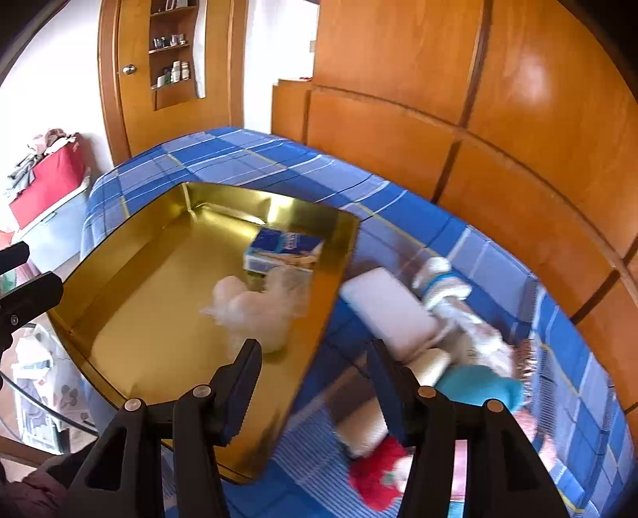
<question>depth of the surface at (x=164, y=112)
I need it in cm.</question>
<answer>107.7</answer>
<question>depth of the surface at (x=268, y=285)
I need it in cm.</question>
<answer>20.1</answer>
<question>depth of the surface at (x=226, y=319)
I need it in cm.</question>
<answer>18.7</answer>
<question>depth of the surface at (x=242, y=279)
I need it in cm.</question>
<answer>25.2</answer>
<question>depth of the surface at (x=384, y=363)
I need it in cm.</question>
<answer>9.4</answer>
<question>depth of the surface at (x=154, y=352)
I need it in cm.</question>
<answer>18.6</answer>
